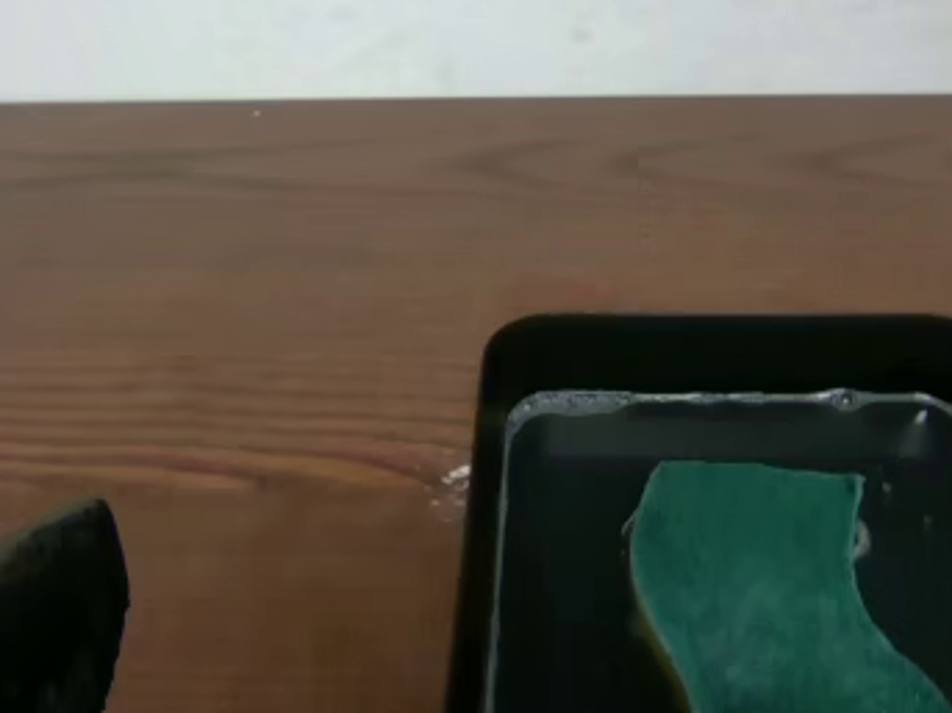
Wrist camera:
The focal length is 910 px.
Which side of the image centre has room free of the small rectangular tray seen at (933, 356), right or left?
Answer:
left
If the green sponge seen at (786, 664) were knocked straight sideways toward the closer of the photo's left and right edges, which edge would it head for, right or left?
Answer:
right
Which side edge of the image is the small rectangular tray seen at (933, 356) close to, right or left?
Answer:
right
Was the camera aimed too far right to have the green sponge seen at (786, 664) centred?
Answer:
no
